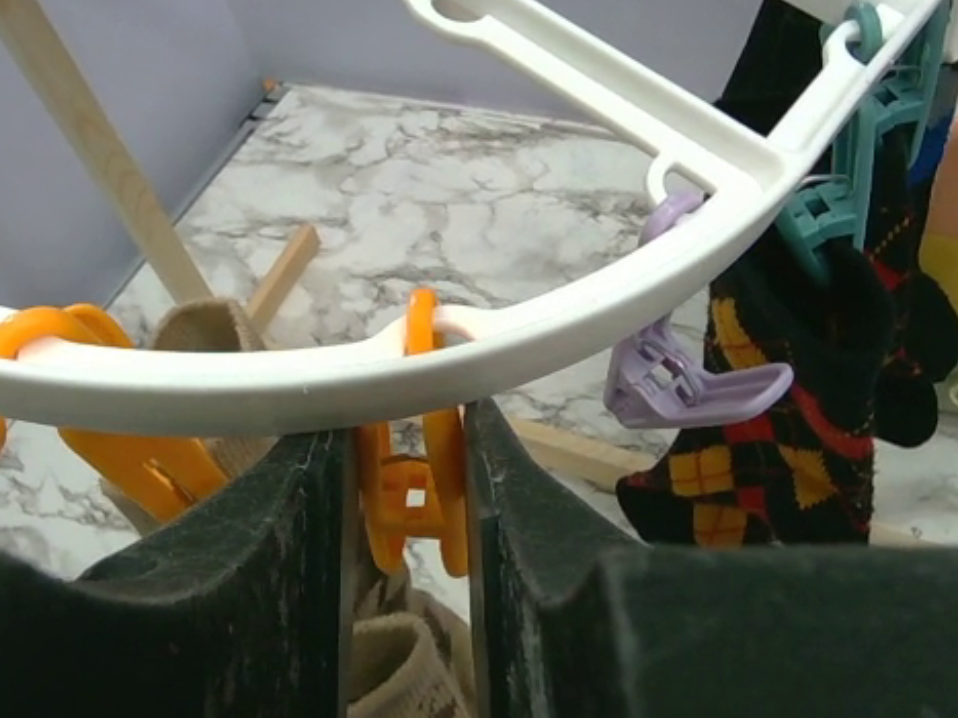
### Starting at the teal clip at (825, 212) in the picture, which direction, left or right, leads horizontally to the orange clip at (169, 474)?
Left

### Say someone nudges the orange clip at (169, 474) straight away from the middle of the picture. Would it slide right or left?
Left

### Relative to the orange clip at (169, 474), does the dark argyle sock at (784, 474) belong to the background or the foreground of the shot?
The background

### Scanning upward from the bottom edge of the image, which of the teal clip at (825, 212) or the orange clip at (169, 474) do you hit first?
The orange clip

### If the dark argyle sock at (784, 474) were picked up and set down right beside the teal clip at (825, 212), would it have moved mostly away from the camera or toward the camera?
Toward the camera

